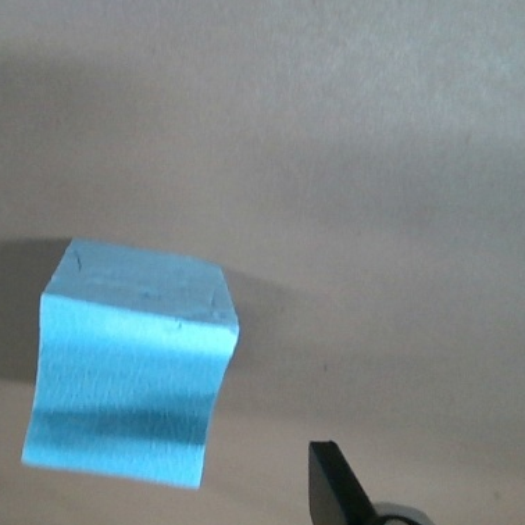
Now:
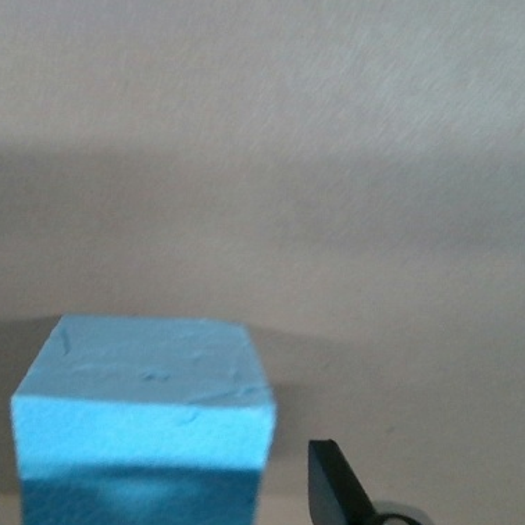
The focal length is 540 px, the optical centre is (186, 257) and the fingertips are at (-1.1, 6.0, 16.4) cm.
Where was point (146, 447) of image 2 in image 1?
[140, 346]
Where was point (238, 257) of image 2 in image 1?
[224, 210]
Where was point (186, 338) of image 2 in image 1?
[175, 269]
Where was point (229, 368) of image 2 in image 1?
[208, 297]
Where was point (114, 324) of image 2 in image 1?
[117, 251]
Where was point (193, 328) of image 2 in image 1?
[180, 262]
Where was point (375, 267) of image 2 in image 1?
[335, 234]
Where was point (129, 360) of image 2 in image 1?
[130, 280]
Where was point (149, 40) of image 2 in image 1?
[178, 17]
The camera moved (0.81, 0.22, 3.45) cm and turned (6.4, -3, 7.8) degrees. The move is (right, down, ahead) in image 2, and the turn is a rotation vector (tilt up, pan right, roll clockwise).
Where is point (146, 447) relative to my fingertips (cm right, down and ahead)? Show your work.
Match in image 1: (140, 346)
Lens distortion: small
Without the rotation = (140, 346) rotated by (-6.4, 3, -7.8) degrees = (184, 413)
Parallax in x = 184 − 146 = 38 px
Pixels from centre = 184 − 186 = -2 px
Depth = (focal length × move right − pixels from centre × move ahead) ÷ parallax = (540 × 0.81 − (-2) × 3.45) ÷ 38 = (437.4 − (-6.9)) ÷ 38 = 444.3 ÷ 38 = 11.7 cm
Right of the camera = (x − centre x) × depth ÷ focal length = (146 − 186) × 11.7 ÷ 540 = -0.9 cm
Down from the camera = (y − centre y) × depth ÷ focal length = (447 − 257) × 11.7 ÷ 540 = 4.1 cm
Offset = (right, down, depth) − fingertips = (-0.9, 4.1, 11.7) − (-1.1, 6.0, 16.4) = (0.2, -1.9, -4.7) cm
Would the fingertips close on that exact spot? no
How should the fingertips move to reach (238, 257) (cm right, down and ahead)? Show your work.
Match in image 1: (224, 210)
Lens distortion: small
Without the rotation = (224, 210) rotated by (-6.4, 3, -7.8) degrees = (250, 264)
Parallax in x = 250 − 238 = 12 px
Pixels from centre = 250 − 186 = 64 px
Depth = (focal length × move right − pixels from centre × move ahead) ÷ parallax = (540 × 0.81 − 64 × 3.45) ÷ 12 = (437.4 − 220.8) ÷ 12 = 216.6 ÷ 12 = 18.1 cm
Right of the camera = (x − centre x) × depth ÷ focal length = (238 − 186) × 18.1 ÷ 540 = 1.7 cm
Down from the camera = (y − centre y) × depth ÷ focal length = (257 − 257) × 18.1 ÷ 540 = 0.0 cm
Offset = (right, down, depth) − fingertips = (1.7, 0.0, 18.1) − (-1.1, 6.0, 16.4) = (2.8, -6.0, 1.7) cm
Would the fingertips close on that exact spot? no
